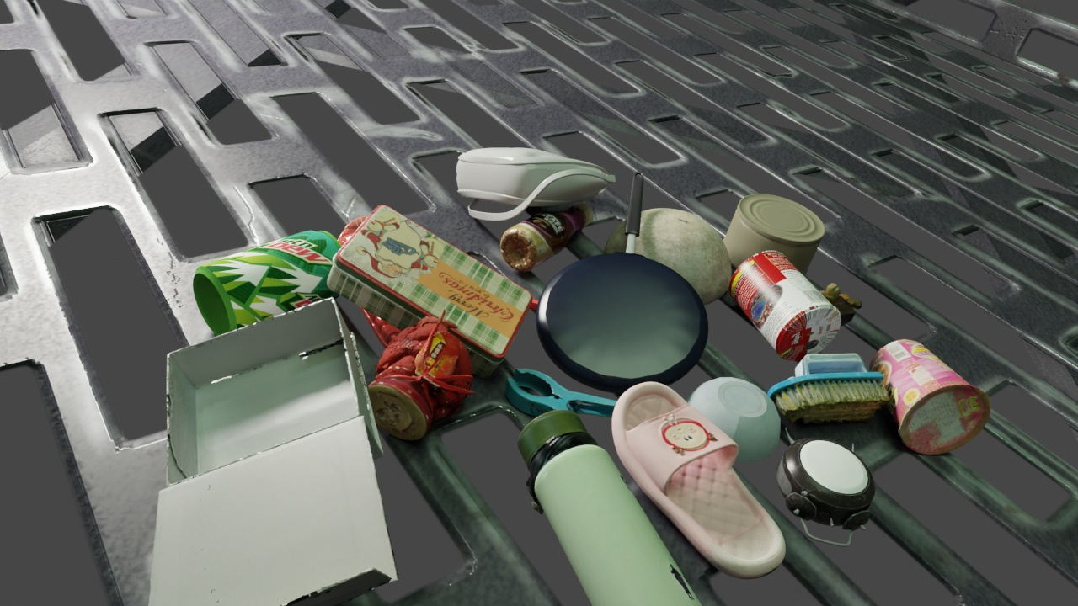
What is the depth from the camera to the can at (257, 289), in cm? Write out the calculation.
Edge pixels: (193, 293), (339, 245)
Real size parallel to the image plane: about 16.4 cm
Size in the image = sqrt((339 - 193)^2 + (293 - 245)^2) = 154 px
Focal length: about 770 px
Depth = focal length * real size / size in the image = 770 * 16.4 / 154 = 82.0 cm
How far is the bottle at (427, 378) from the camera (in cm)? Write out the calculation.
Edge pixels: (376, 424), (467, 349)
Real size parallel to the image plane: about 11.4 cm
Size in the image = sqrt((467 - 376)^2 + (424 - 349)^2) = 118 px
Depth = focal length * real size / size in the image = 770 * 11.4 / 118 = 74.4 cm
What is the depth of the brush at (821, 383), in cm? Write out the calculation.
Edge pixels: (767, 392), (885, 386)
Real size parallel to the image plane: about 13.2 cm
Size in the image = sqrt((885 - 767)^2 + (392 - 386)^2) = 118 px
Depth = focal length * real size / size in the image = 770 * 13.2 / 118 = 86.1 cm
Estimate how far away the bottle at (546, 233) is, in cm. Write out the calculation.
Edge pixels: (503, 259), (589, 206)
Real size parallel to the image plane: about 13.4 cm
Size in the image = sqrt((589 - 503)^2 + (259 - 206)^2) = 101 px
Depth = focal length * real size / size in the image = 770 * 13.4 / 101 = 102.2 cm
